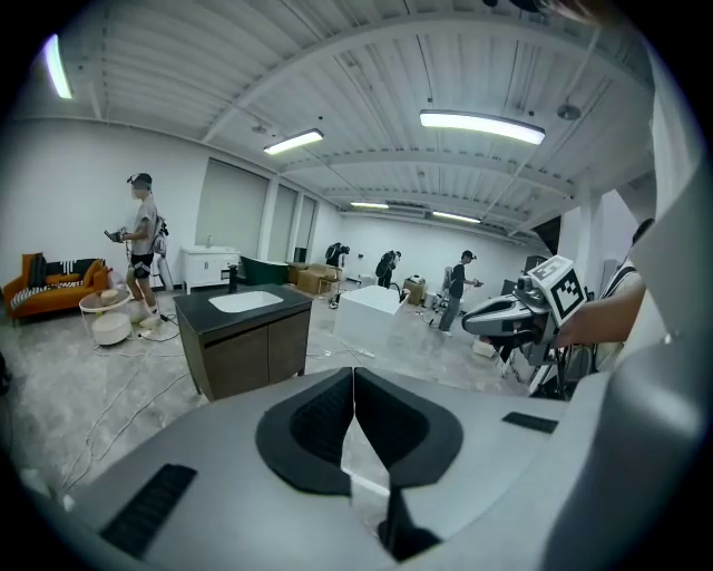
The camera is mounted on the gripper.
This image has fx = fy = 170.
How far is the point at (362, 177) from where the picture was taken? (in m)
3.50
How far is the point at (264, 257) from where the picture was taken? (in m)
3.82
How far is the point at (419, 161) from where the picture was taken? (in m)
2.04
